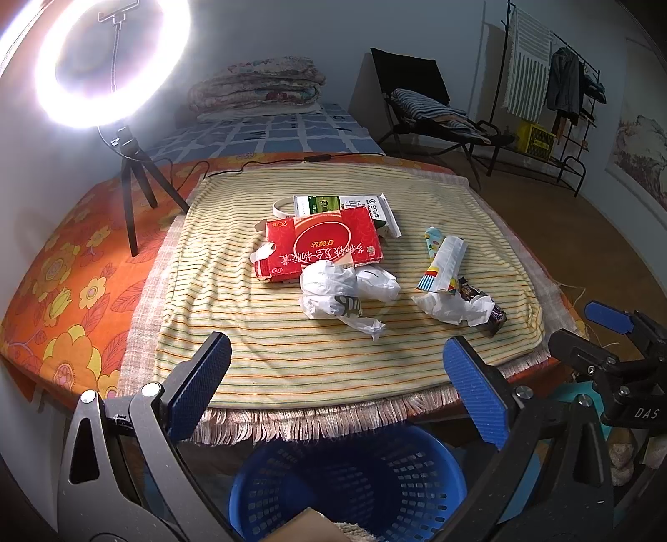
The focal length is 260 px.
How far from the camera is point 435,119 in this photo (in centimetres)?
93.3

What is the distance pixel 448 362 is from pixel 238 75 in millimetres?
1412

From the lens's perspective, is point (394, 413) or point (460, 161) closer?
point (394, 413)

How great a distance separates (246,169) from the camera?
48.7cm

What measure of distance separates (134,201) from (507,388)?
2.161 ft

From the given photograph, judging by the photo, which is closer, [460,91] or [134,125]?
[134,125]

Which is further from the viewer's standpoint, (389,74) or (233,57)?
(389,74)

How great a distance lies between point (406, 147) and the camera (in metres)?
1.795

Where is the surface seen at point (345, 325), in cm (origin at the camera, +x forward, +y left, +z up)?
(25.3, -1.2, -5.9)

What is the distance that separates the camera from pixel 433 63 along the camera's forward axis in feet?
4.341

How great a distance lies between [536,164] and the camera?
6.191ft

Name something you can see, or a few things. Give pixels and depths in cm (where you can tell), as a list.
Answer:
- green-and-white carton (324, 204): 35.4 cm
- yellow striped cloth (292, 358): 22.5 cm
- crumpled white plastic bag (342, 294): 21.2 cm
- tripod (130, 201): 29.2 cm
- blue laundry-style basket (350, 484)
- red cardboard box (323, 246): 29.1 cm

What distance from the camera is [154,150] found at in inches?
27.42

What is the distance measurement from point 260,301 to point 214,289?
2.20 inches

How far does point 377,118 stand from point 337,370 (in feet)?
6.053

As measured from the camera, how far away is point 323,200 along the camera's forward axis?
14.13 inches

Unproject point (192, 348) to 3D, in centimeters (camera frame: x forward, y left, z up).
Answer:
(21.9, 14.1, -8.1)

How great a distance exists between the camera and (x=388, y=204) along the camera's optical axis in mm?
376
